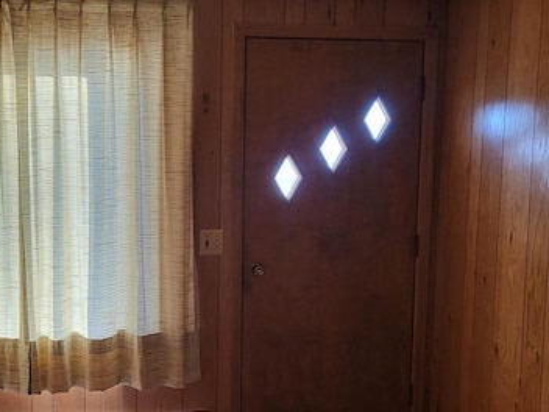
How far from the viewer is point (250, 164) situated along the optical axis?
13.5ft

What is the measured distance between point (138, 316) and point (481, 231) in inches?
64.8

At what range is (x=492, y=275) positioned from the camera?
3.90 metres

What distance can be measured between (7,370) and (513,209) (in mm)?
2381

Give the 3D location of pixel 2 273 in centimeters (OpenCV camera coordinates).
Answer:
(-124, 31, 373)

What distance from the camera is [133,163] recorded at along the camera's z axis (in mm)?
3865

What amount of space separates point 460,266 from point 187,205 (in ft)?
4.46

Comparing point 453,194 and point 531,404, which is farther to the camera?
point 453,194

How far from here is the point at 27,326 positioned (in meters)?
3.77

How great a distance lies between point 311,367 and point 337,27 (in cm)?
169

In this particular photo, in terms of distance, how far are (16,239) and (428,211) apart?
207 cm

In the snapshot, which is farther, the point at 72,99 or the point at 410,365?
the point at 410,365

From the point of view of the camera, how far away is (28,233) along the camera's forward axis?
376cm

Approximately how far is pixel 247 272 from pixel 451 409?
124 cm

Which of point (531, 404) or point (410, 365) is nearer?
point (531, 404)

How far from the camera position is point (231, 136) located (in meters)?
4.08

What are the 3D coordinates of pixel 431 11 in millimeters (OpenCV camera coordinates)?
(771, -959, 4333)

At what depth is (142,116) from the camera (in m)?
3.88

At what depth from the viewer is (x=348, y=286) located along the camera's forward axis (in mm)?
4309

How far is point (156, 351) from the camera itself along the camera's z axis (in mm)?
3990

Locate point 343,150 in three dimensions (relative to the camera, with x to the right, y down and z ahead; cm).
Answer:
(34, -27, 425)
